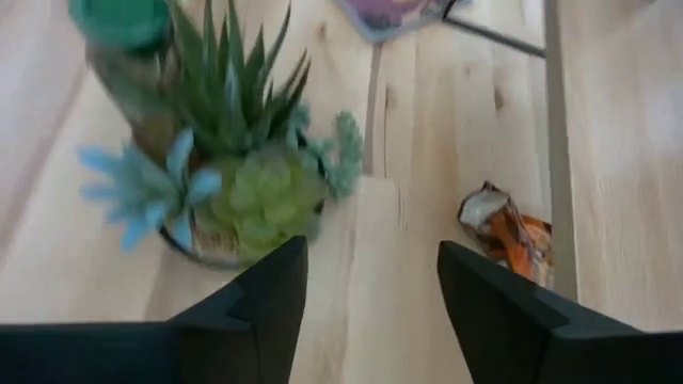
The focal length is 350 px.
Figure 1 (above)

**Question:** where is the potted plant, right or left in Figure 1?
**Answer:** left

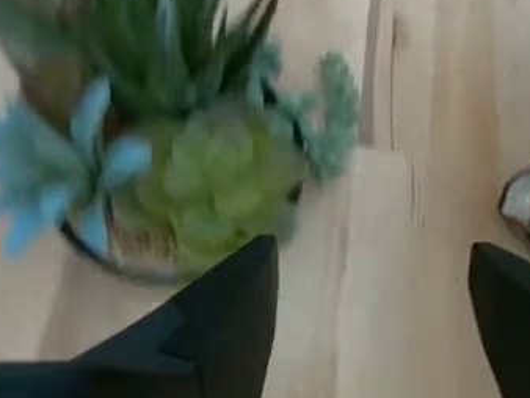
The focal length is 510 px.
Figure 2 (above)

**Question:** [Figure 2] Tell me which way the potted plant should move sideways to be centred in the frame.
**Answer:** right

